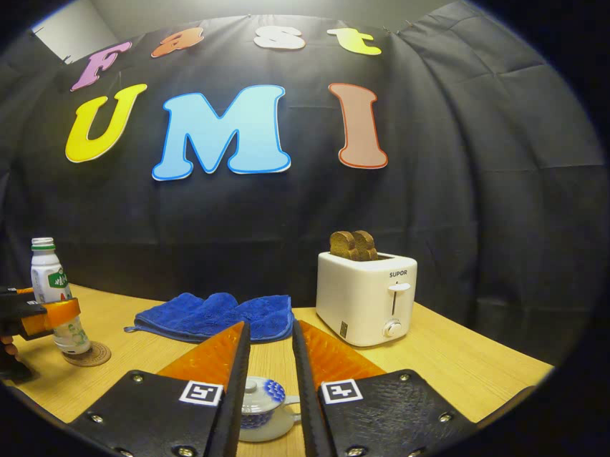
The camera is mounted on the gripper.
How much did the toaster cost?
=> Can't tell from the photo.
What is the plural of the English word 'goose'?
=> The plural of 'goose' is 'geese'.
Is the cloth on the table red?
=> No, the cloth is blue.
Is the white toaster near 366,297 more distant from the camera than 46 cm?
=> no
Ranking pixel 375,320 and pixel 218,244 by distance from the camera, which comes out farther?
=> pixel 218,244
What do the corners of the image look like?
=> Dark and rounded off.
